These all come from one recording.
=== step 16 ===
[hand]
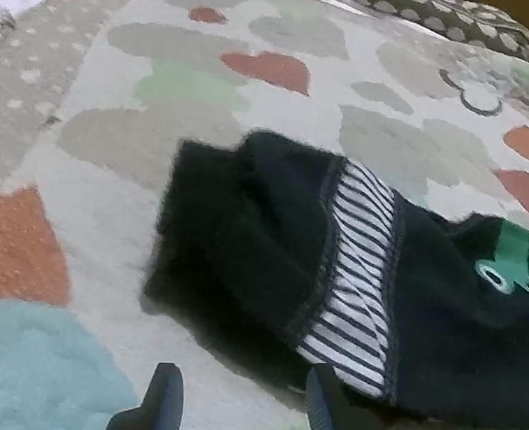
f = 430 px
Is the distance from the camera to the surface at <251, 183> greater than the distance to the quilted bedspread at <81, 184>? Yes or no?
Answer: no
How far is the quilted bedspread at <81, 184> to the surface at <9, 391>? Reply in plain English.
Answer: Around 13.2 cm.
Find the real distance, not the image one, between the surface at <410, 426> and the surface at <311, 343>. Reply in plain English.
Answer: My estimate is 7.8 cm.
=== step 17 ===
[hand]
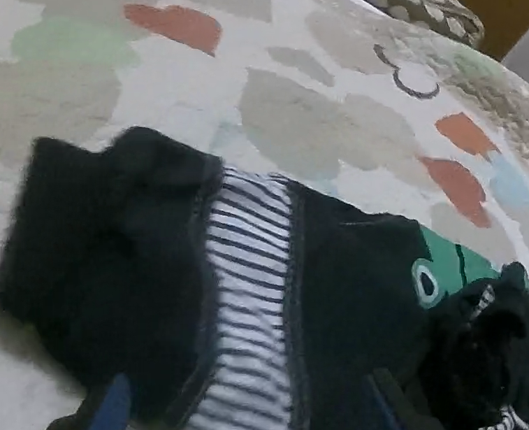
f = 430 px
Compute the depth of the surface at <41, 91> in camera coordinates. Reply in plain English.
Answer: Roughly 22.7 cm from the viewpoint.
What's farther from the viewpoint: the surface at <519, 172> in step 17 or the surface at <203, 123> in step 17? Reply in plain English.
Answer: The surface at <519, 172> in step 17, I'd say.
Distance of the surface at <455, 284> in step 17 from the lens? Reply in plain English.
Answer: 26.5 cm or so.
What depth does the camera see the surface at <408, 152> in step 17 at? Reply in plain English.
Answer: 38.5 cm, roughly.
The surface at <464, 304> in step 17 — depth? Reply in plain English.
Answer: Looks like 24.5 cm.
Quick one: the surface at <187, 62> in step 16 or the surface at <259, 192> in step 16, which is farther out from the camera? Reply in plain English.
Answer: It's the surface at <187, 62> in step 16.
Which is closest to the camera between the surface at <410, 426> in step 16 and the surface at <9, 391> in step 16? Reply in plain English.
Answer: The closer one is the surface at <9, 391> in step 16.
